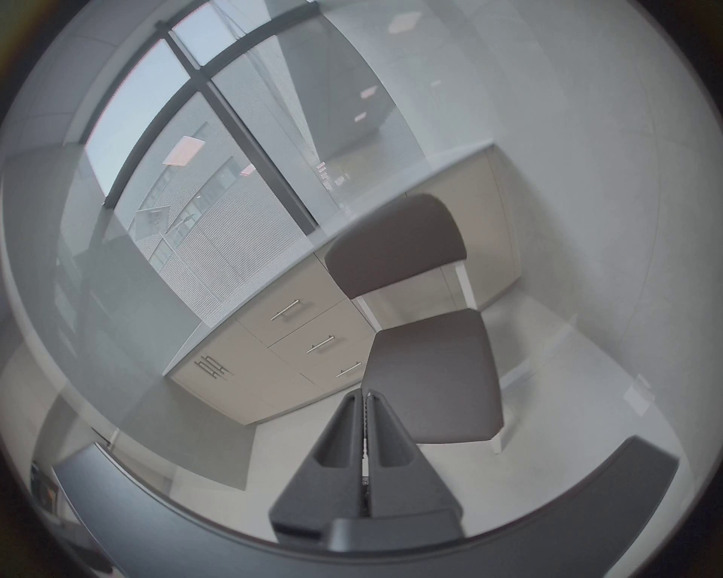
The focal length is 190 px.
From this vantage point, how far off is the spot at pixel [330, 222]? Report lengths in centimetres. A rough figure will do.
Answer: Approx. 87 centimetres.
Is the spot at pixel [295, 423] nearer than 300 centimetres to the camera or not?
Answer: Yes.
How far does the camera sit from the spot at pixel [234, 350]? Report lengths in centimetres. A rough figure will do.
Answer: Approx. 80 centimetres.
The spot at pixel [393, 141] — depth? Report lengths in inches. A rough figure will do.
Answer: Approx. 37 inches.
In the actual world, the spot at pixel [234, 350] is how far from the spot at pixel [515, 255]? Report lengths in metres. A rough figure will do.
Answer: Approx. 1.41 metres.
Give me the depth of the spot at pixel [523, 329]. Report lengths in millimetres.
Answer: Approx. 769 millimetres.
